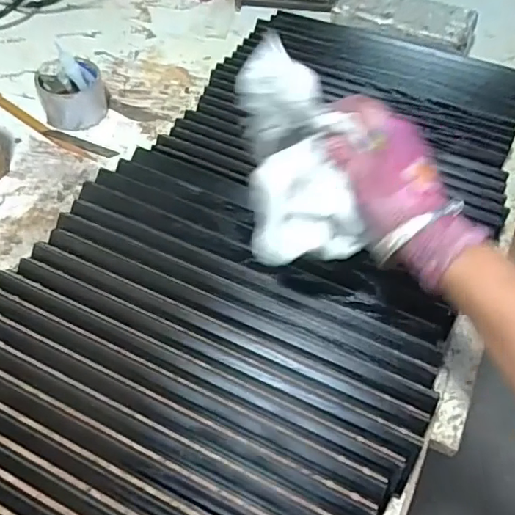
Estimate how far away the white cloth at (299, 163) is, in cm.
40.6
